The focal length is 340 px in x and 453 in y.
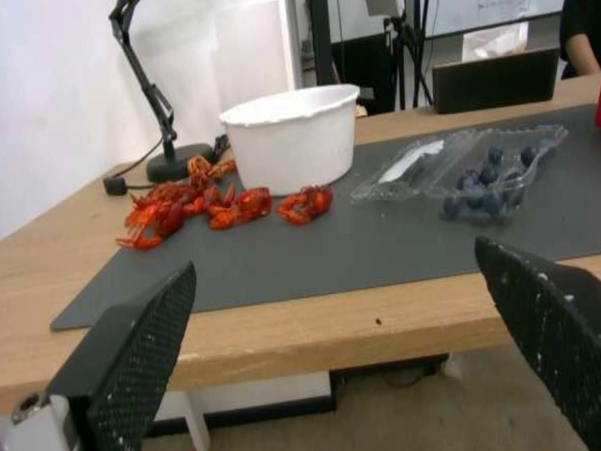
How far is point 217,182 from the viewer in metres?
0.61

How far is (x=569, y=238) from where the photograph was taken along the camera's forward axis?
11.75 inches

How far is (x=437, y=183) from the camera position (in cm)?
37.5

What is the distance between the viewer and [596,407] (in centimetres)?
7.0

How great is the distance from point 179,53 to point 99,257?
50.5 centimetres

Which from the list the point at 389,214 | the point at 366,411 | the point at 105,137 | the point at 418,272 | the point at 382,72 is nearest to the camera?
the point at 418,272

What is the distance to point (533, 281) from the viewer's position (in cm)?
8.9

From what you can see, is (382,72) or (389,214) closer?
(389,214)

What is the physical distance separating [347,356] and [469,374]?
112.9 cm

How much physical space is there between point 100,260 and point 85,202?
11.31 inches

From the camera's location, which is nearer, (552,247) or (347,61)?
(552,247)

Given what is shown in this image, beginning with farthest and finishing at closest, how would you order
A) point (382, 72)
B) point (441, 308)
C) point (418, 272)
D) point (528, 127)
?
1. point (382, 72)
2. point (528, 127)
3. point (418, 272)
4. point (441, 308)

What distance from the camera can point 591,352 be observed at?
71 mm

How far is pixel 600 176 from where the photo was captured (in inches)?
14.96

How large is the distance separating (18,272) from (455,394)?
1194 millimetres

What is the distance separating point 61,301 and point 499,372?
129.5cm

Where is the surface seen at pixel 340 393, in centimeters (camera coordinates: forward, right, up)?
(120.6, 14.4, -45.5)

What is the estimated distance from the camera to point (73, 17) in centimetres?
79.5

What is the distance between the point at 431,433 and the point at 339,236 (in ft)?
2.95

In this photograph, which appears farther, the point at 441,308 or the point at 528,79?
the point at 528,79

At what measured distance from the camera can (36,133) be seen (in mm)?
878

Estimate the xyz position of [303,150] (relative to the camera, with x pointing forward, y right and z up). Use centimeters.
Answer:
(46.4, 0.5, 7.7)

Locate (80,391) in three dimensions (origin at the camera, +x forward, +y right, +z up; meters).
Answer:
(0.067, -0.044, -0.025)
